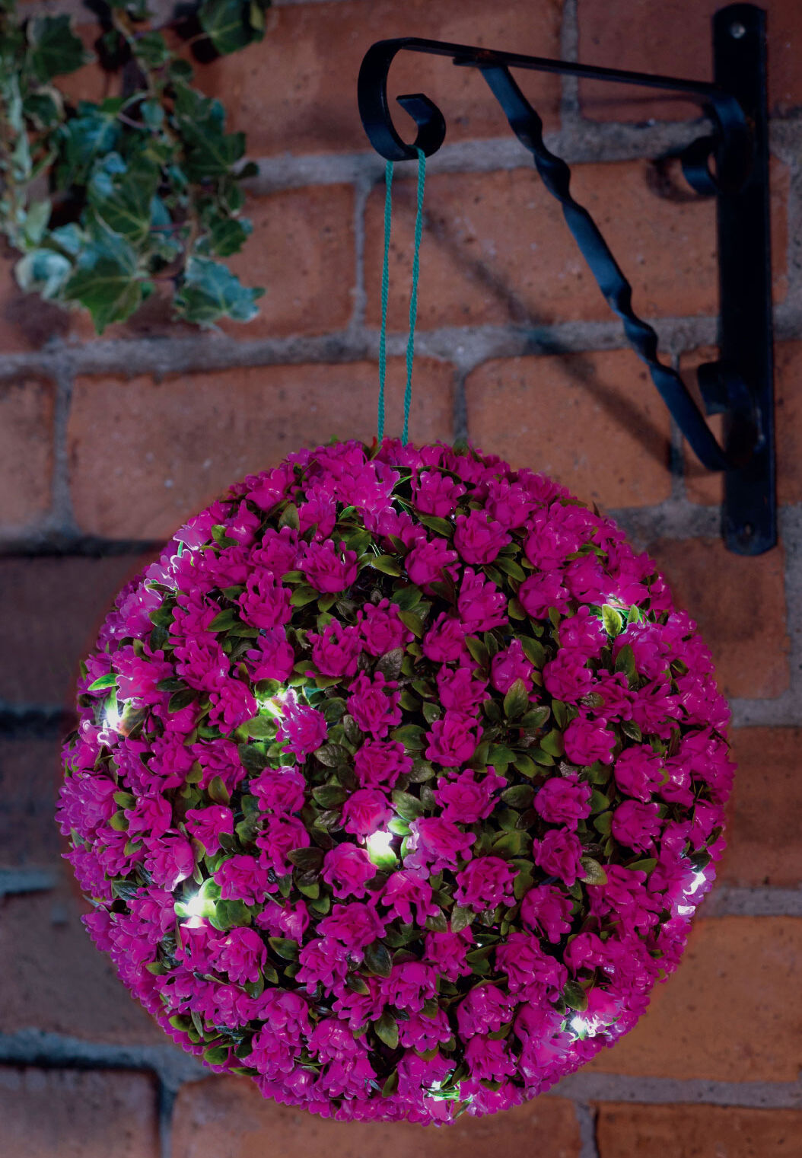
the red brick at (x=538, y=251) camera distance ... 75.3 cm
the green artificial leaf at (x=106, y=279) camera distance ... 75.1 cm
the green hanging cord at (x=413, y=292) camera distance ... 56.6 cm
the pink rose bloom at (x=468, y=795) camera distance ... 47.1 cm
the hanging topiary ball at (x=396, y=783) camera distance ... 47.8 cm
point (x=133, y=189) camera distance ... 73.5 cm
